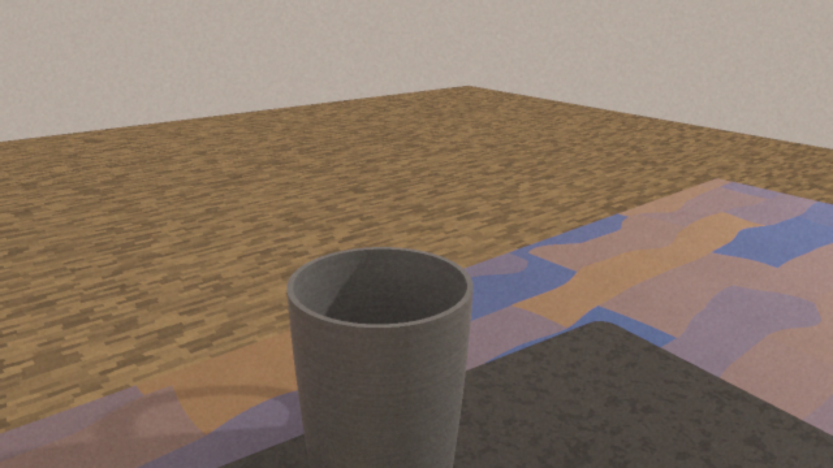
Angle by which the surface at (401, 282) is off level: 88°
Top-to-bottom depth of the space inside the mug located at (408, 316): 10 cm
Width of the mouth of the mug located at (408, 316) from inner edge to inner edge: 8 cm
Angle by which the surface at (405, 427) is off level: 86°
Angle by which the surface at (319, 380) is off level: 87°
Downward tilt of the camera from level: 21°
